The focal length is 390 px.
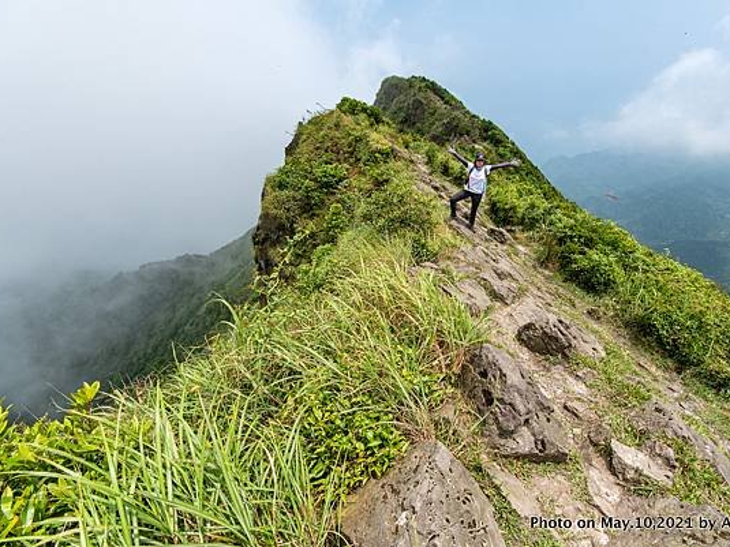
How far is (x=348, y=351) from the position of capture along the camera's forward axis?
4330mm

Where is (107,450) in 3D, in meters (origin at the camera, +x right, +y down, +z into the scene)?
(-1.76, 1.21, 2.74)

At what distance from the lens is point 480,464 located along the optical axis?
12.3 feet

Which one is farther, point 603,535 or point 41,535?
point 603,535

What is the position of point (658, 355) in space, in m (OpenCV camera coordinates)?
(6.28, 1.75, 8.31)

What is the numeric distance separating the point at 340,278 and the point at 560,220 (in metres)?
9.90

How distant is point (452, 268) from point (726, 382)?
5961 millimetres

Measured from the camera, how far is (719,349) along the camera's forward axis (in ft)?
27.6

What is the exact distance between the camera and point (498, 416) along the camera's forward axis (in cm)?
417

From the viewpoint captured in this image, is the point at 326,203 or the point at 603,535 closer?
the point at 603,535

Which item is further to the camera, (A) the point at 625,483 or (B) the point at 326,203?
(B) the point at 326,203

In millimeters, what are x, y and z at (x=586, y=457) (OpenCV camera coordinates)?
(2451, 2040, 4322)

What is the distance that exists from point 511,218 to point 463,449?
40.2ft

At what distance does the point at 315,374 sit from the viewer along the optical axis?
4.11m

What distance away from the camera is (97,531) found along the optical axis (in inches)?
93.6

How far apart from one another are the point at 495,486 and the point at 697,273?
13.5m

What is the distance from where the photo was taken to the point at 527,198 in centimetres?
1650

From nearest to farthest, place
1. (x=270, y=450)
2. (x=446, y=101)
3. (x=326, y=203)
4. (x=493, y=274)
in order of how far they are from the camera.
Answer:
(x=270, y=450) → (x=493, y=274) → (x=326, y=203) → (x=446, y=101)

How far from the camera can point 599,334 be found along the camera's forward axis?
319 inches

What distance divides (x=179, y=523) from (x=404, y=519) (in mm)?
1553

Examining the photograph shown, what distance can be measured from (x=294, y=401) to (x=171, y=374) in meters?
2.03

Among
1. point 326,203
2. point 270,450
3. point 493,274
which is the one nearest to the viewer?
point 270,450

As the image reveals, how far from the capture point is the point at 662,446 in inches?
176
